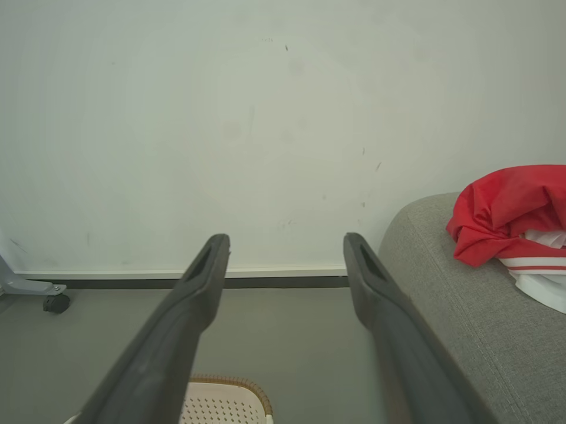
Q: Could you estimate how far the spot at pixel <513, 271> is from the camera? No need to be exact. Reply in plain English.
A: Around 28 centimetres.
Q: Work out how far the spot at pixel <109, 240> is from the camera's viewpoint. No need to be exact. Reply in plain English.
A: Somewhere near 81 centimetres.
Q: Where along the depth axis is the spot at pixel <310, 119>, counting from the camera? No need to be exact. Reply in plain English.
A: The depth is 61 centimetres.
Q: For this photo, is the spot at pixel <415, 89> or the spot at pixel <290, 181> closer to the camera? Reply in plain English.
A: The spot at pixel <415, 89> is nearer the lens.
Q: What depth does the camera see the spot at pixel <168, 98> at? No need to be exact. Reply in plain English.
A: Maybe 63 centimetres.
Q: Say how far the spot at pixel <168, 98> is from the spot at pixel <109, 240>. No need to be exact. Reply in plain English.
A: They're about 45 centimetres apart.
Q: Range to the spot at pixel <5, 354>? No need to be exact. Reply in plain English.
A: 70 centimetres from the camera.
Q: Give me the direct distance from the spot at pixel <5, 354> to the spot at pixel <513, 271>. No need to be exact. Reply in plain English.
A: About 109 centimetres.
